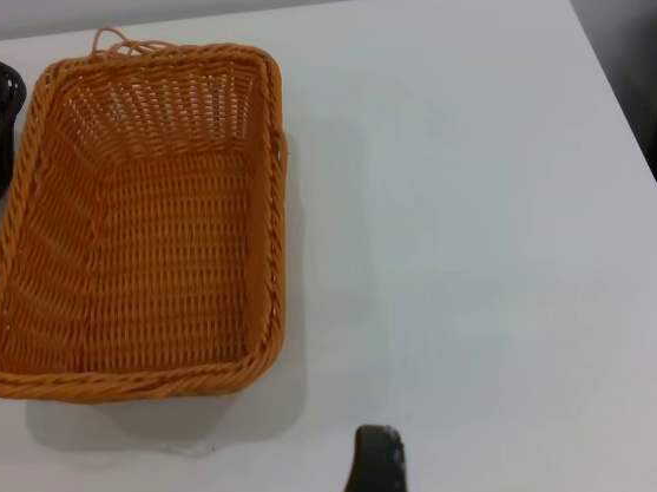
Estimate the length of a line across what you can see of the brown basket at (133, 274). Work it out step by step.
True size ≈ 20.2 cm
Edges: (7, 210), (283, 231)
Size in pixels = sqrt((283 - 7)^2 + (231 - 210)^2) = 277 px
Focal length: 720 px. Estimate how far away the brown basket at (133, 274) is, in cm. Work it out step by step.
Distance = focal length * true size / size in pixels = 720 * 20.2 / 277 = 52.5 cm
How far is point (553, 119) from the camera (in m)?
0.62
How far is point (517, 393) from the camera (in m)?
0.49
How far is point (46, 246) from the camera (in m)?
0.54
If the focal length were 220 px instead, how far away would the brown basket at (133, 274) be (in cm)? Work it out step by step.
Distance = focal length * true size / size in pixels = 220 * 20.2 / 277 = 16.0 cm
